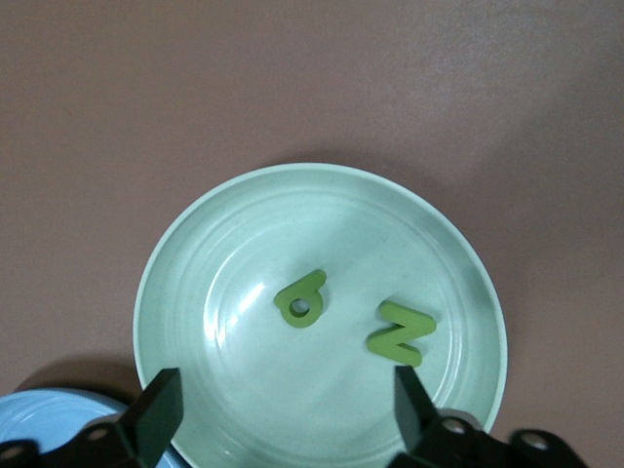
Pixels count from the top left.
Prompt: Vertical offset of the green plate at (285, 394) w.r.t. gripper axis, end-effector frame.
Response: down by 42 mm

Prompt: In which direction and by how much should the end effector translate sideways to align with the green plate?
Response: left by 6 mm

